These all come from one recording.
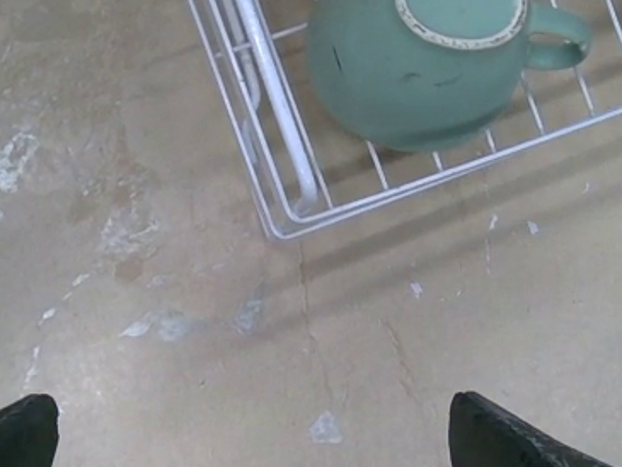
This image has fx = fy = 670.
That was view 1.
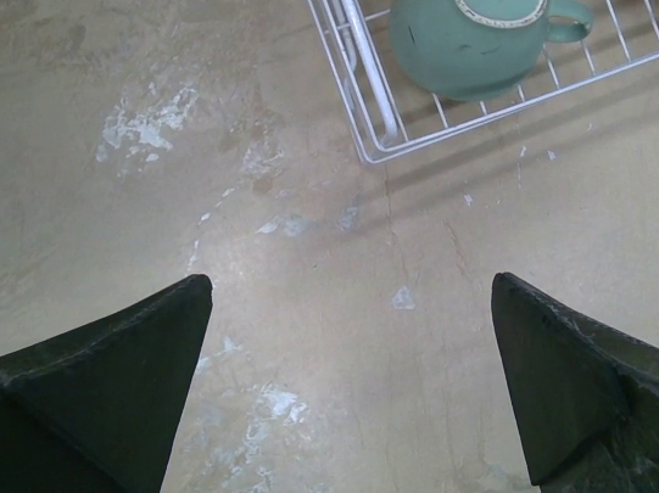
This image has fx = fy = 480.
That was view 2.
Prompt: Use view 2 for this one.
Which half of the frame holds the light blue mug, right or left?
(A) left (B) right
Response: B

